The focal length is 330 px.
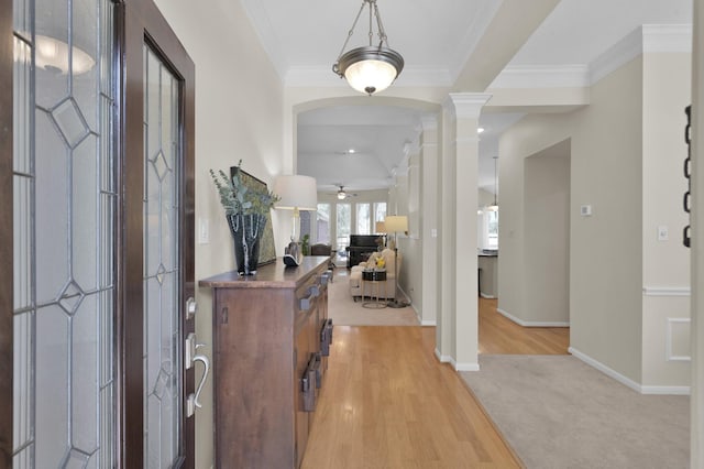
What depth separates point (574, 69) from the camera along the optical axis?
128 inches

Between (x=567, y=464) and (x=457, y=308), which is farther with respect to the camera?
(x=457, y=308)

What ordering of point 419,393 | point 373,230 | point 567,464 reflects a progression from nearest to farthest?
point 567,464 → point 419,393 → point 373,230

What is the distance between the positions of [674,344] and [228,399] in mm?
3414

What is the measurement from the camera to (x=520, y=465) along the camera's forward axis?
186 centimetres

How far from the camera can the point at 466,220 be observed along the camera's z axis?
3.16m

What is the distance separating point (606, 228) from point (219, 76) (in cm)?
349

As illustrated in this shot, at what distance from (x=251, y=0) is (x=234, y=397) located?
2.36 metres

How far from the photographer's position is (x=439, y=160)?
348 cm

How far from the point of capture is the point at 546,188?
15.1 ft

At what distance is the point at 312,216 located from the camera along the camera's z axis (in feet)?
35.1

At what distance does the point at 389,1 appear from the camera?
89.0 inches

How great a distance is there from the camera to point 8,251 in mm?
555

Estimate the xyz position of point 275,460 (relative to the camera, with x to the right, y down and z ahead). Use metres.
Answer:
(-0.36, 1.06, 1.55)

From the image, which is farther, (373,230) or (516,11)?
(373,230)

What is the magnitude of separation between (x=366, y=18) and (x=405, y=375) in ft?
9.76

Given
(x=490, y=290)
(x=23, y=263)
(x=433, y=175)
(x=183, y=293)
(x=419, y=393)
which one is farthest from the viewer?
(x=490, y=290)

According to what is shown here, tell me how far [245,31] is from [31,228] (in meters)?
2.00

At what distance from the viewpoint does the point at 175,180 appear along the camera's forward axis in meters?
1.24

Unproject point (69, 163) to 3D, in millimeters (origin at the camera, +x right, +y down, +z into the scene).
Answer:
(-642, -161, 749)

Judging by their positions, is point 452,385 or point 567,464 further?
point 452,385

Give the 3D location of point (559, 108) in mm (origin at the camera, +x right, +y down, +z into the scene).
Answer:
(2175, -1321, 3451)

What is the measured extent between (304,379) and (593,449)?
1.84 metres
